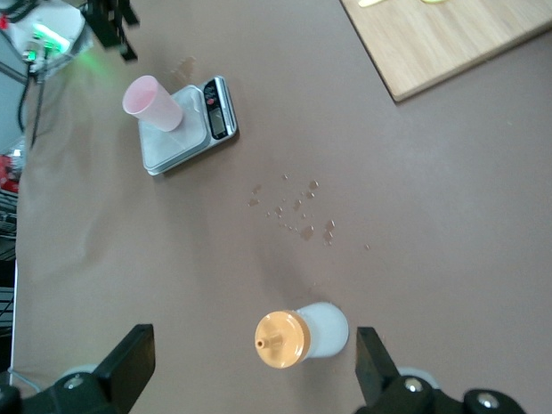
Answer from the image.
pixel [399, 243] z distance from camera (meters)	0.468
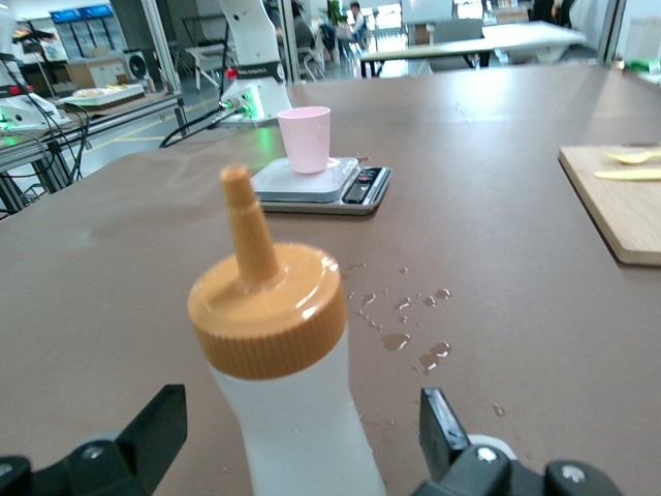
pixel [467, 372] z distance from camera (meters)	0.294
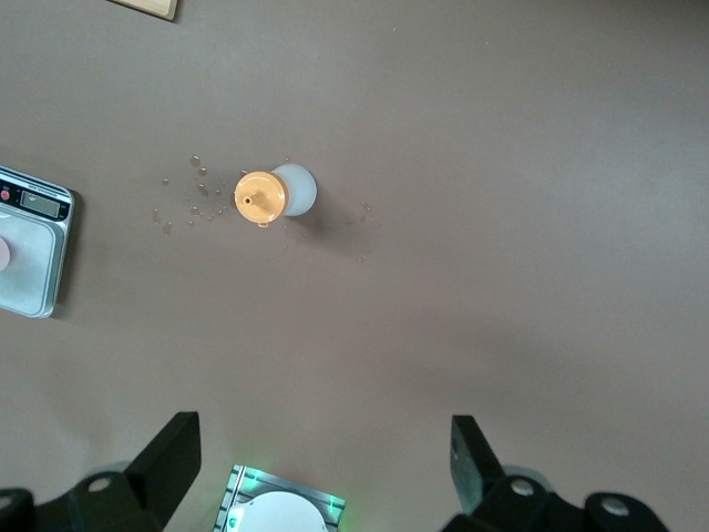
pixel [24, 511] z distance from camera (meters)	0.100
